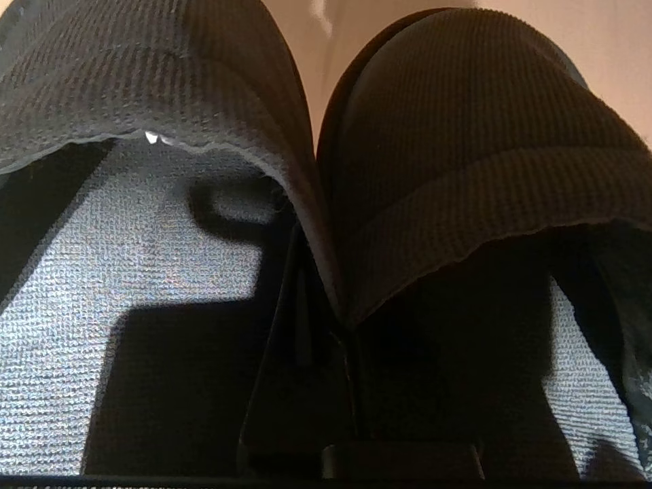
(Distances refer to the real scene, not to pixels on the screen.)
### How far do you reckon the spot at (598, 45) is from the spot at (642, 125)?
6 cm.

### What depth would a depth sensor at the camera report for the spot at (603, 84)?
30 cm.

### The spot at (642, 125) is how far from the camera?
31 cm.

### the depth at the spot at (608, 88)?
30 cm.

### From this vantage point, how far off is the spot at (601, 50)?
29 cm.

